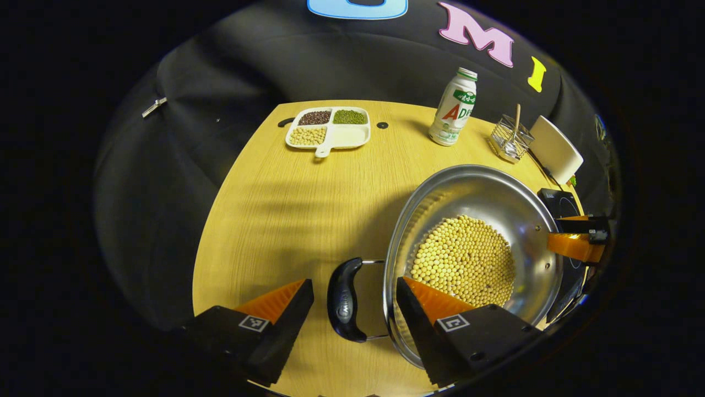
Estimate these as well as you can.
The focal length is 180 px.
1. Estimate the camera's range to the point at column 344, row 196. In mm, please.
The camera is 240 millimeters from the point at column 344, row 196.
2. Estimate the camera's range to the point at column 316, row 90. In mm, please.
The camera is 414 millimeters from the point at column 316, row 90.
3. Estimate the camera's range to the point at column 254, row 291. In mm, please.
The camera is 158 millimeters from the point at column 254, row 291.
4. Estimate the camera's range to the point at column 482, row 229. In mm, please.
The camera is 203 millimeters from the point at column 482, row 229.
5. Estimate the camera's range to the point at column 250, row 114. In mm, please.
The camera is 451 millimeters from the point at column 250, row 114.
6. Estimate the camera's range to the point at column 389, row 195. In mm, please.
The camera is 242 millimeters from the point at column 389, row 195.
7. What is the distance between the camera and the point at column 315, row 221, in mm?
Close to 216 millimeters.
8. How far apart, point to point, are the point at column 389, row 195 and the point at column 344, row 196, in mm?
It comes to 63 millimeters.
